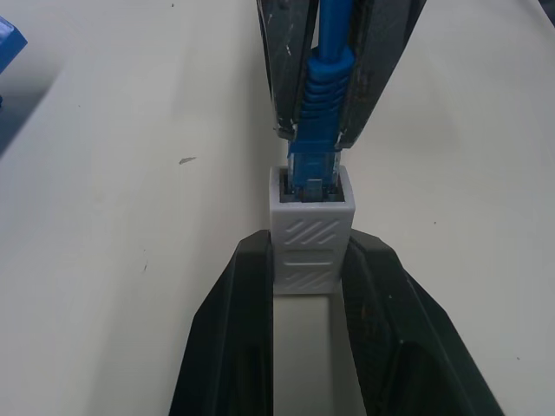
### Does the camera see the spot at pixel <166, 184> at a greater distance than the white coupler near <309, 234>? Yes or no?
Yes.

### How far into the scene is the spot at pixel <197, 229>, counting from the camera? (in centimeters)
~11.3 cm.

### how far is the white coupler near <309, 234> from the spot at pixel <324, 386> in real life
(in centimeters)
~3.9 cm.

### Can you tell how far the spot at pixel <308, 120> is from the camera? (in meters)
~0.069 m.

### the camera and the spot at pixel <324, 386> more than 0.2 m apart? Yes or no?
No.

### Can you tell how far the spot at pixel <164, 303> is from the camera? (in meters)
~0.099 m.

